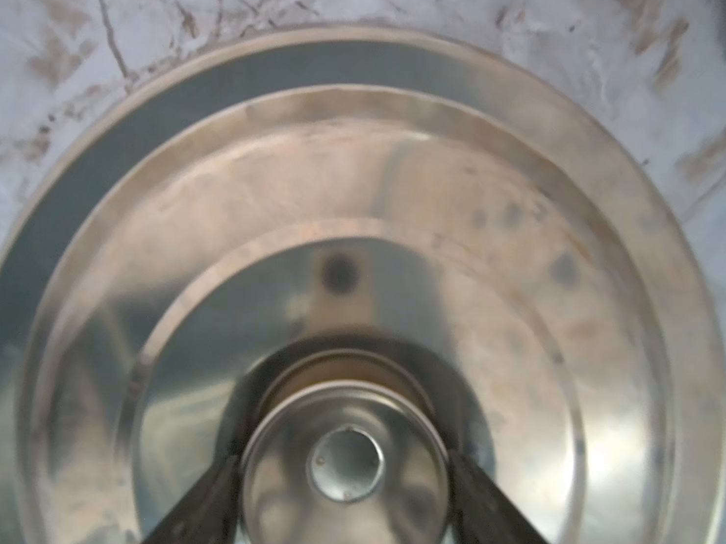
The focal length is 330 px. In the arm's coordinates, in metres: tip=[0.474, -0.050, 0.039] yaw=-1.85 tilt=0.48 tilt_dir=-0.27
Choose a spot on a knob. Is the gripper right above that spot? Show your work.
Knob: at (345, 466)
Spot straight below the gripper: (348, 472)
Error right in the picture ~ -0.001 m
Error up in the picture ~ 0.006 m
Picture right, in the arm's axes = (cos(yaw), sin(yaw)) = (cos(-1.85), sin(-1.85)) = (-0.276, -0.961)
Picture up, in the arm's axes = (-sin(yaw), cos(yaw)) = (0.961, -0.276)
Move = error right * picture right + error up * picture up = -0.001 * (-0.276, -0.961) + 0.006 * (0.961, -0.276) = (0.006, -0.001) m
Target = tip + move = (0.474, -0.050) + (0.006, -0.001) = (0.480, -0.051) m
Length of the move = sqrt(0.006**2 + (-0.001)**2) = 0.006 m
Lined up (within 0.02 m)? 0.006 < 0.02, so yes
